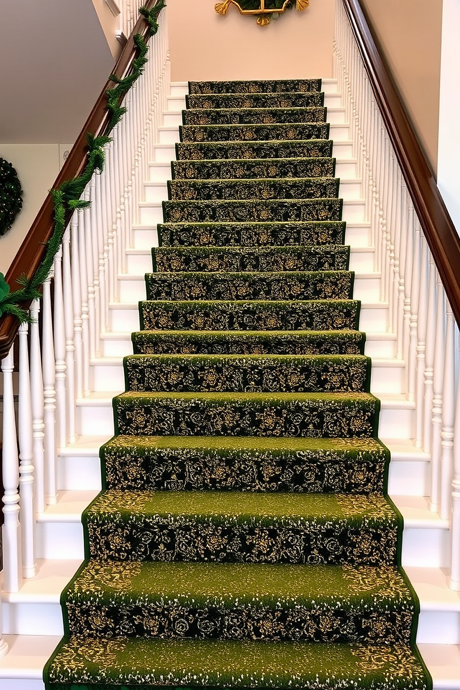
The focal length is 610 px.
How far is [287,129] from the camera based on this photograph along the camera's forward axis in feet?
12.9

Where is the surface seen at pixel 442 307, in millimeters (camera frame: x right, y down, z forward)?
(694, -120, 1981)

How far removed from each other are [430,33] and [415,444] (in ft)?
5.14

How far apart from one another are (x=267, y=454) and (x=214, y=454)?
186 mm

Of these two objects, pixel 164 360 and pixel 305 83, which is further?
pixel 305 83

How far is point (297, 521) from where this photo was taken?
1.89 m

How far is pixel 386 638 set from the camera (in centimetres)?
174

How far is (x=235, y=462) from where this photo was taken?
2110 mm

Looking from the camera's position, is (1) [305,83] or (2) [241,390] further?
(1) [305,83]

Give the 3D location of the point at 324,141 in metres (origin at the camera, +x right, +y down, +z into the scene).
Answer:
(0.57, -1.22, 3.71)

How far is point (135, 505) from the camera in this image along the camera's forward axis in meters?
1.99

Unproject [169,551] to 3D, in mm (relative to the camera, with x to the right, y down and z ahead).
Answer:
(-197, 673, 1949)

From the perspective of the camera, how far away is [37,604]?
69.8 inches

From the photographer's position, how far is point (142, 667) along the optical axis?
1.63 m

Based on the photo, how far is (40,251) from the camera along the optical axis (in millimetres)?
1944

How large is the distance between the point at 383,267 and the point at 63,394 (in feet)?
5.11

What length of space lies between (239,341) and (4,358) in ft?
3.60

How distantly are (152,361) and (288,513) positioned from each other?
0.91 metres

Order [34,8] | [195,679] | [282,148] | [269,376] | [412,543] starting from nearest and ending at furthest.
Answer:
[195,679]
[412,543]
[269,376]
[34,8]
[282,148]

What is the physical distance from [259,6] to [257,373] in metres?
4.61

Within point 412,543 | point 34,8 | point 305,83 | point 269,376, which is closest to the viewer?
point 412,543

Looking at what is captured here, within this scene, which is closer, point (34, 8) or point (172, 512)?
point (172, 512)

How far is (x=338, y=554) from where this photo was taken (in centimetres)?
192
